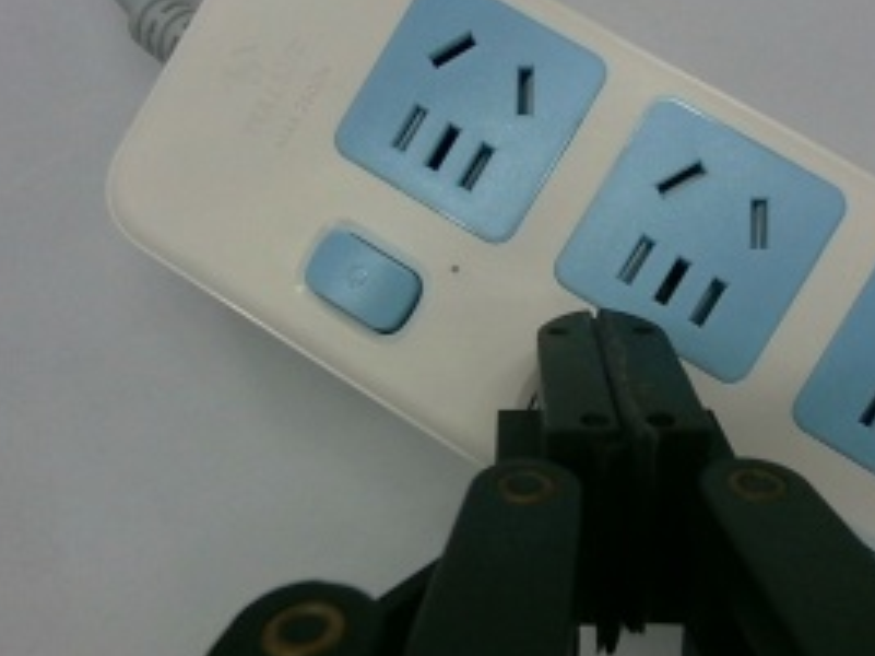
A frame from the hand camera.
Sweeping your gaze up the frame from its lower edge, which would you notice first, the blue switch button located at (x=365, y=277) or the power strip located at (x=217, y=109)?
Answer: the blue switch button
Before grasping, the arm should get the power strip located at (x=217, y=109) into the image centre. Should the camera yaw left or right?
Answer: left
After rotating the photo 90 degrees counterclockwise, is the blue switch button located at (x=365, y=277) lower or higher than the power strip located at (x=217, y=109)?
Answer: higher
